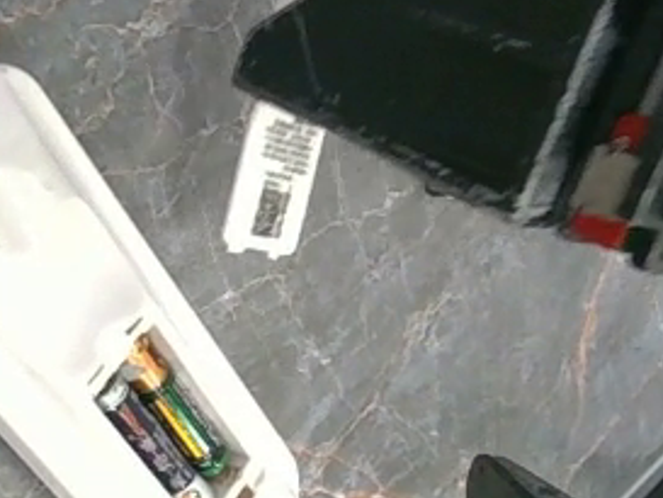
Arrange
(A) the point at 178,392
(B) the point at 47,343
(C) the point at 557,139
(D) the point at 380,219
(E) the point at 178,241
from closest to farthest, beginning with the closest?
(C) the point at 557,139, (B) the point at 47,343, (A) the point at 178,392, (E) the point at 178,241, (D) the point at 380,219

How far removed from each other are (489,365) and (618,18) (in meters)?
0.210

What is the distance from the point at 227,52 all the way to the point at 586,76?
0.114 m

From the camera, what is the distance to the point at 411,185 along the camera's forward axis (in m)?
0.315

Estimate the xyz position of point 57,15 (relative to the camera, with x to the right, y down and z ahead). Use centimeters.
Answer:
(-5.7, -4.8, 21.5)

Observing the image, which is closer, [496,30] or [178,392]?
[496,30]

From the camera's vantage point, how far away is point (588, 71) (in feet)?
0.524

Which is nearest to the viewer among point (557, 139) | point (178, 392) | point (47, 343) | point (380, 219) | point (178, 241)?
point (557, 139)

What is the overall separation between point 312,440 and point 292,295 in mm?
42

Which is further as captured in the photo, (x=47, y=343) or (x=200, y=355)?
(x=200, y=355)

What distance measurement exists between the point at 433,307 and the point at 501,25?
0.513 ft

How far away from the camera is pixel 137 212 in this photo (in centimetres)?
23.4

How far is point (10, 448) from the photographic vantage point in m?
0.210

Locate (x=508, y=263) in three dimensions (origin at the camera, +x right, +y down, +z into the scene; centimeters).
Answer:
(5.7, 0.6, 36.0)

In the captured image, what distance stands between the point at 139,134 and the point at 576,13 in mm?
101

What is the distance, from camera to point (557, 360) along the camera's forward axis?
1.284ft

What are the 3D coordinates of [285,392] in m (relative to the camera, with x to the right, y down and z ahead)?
(-0.013, 0.038, 0.276)

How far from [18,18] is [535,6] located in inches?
3.90

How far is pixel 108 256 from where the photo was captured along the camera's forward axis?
0.202 meters

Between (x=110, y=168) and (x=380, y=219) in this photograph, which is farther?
(x=380, y=219)

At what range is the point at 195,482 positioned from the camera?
22.8cm

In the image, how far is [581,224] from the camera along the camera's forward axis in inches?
6.49

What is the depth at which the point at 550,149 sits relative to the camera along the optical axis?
0.530ft
